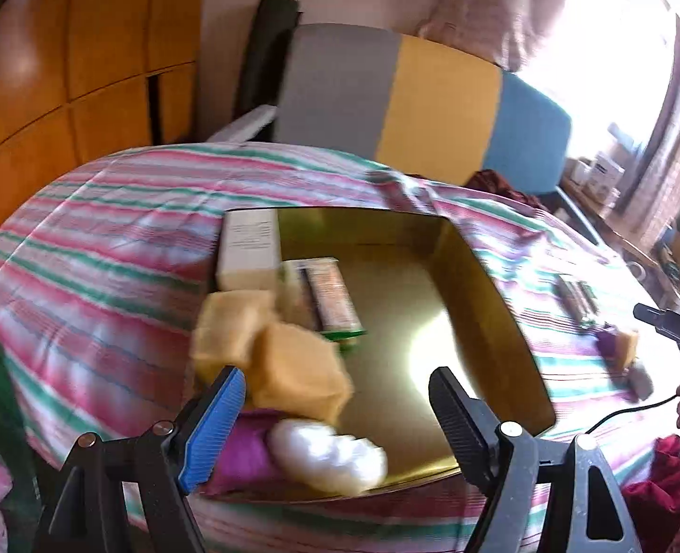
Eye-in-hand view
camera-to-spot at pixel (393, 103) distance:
821 mm
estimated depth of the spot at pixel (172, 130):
918 mm
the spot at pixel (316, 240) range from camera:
336 mm
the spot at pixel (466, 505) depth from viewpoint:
153 mm
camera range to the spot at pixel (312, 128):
900 mm
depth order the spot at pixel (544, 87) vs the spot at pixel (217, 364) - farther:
The spot at pixel (544, 87)
